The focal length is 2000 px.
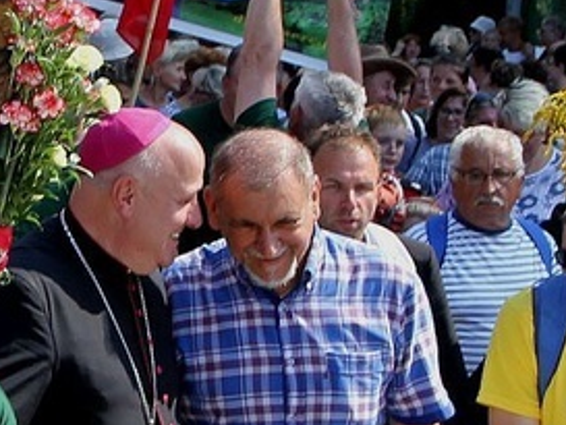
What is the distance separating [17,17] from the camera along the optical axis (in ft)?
11.6

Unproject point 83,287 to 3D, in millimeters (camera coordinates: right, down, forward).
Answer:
(-452, 170, 4571)

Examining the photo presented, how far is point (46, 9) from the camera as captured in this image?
11.7 ft

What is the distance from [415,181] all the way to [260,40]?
129 inches

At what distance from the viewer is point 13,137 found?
356 centimetres

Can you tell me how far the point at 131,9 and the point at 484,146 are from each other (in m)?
1.89

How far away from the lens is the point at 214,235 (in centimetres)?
658

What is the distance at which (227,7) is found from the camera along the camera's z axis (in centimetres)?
968

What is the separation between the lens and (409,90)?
12117mm

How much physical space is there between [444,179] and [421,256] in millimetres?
3487

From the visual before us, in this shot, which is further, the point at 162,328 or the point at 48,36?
the point at 162,328

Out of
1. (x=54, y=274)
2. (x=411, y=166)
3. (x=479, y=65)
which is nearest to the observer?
(x=54, y=274)

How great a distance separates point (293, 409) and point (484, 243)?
2947mm

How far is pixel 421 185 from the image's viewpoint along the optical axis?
32.5 feet

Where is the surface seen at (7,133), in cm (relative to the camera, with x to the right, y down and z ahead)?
(-49, -14, 357)

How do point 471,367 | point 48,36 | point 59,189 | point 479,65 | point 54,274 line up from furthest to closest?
point 479,65 > point 471,367 > point 59,189 > point 54,274 > point 48,36

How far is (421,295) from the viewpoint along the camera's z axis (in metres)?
4.98

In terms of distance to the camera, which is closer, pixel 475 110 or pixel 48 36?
pixel 48 36

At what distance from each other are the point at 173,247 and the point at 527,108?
5909 mm

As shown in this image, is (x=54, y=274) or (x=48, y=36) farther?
(x=54, y=274)

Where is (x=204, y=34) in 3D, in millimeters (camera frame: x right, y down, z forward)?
(-373, -845, 9477)

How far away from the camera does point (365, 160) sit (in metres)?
5.90

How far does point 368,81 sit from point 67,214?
604 cm
